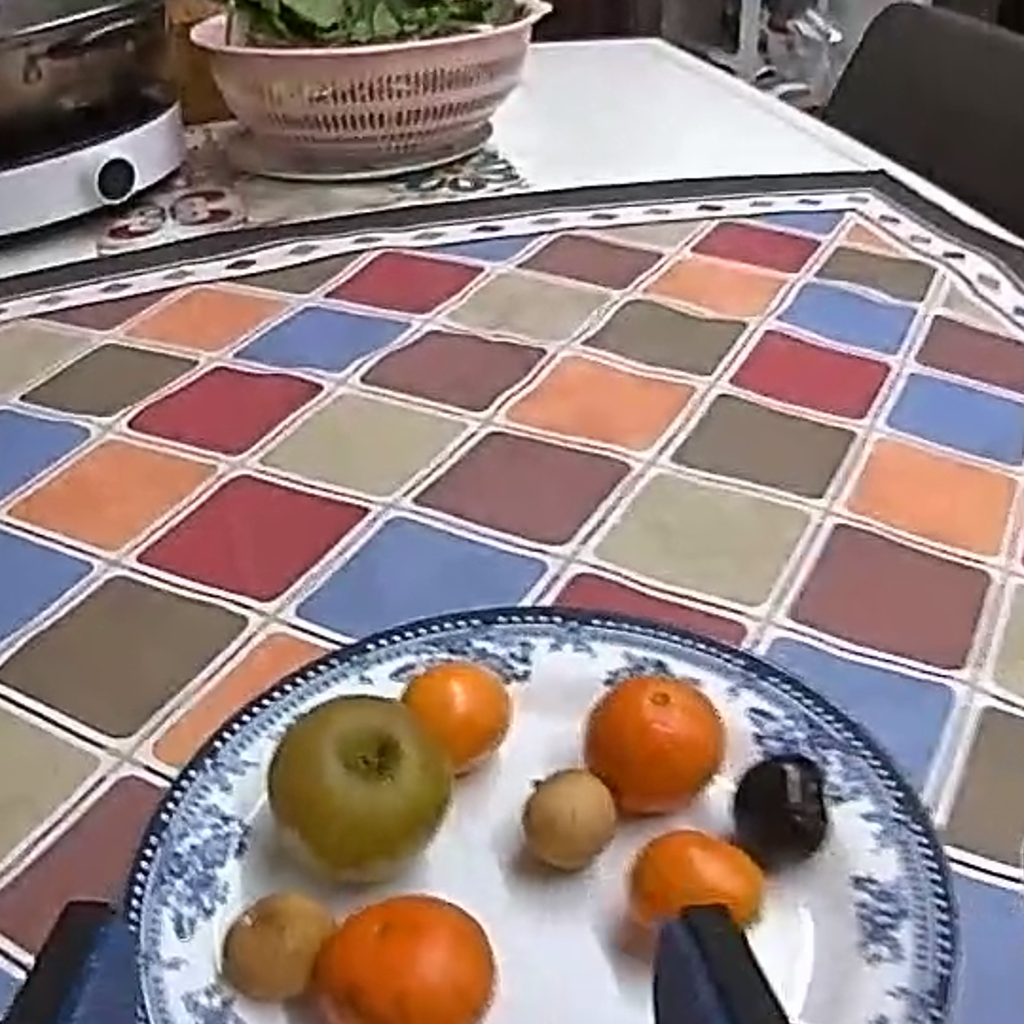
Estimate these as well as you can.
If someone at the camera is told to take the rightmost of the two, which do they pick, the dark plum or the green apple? the dark plum
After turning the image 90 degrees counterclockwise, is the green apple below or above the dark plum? below
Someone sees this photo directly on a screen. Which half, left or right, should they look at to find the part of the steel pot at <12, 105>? left
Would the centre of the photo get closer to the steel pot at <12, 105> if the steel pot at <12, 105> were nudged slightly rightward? yes
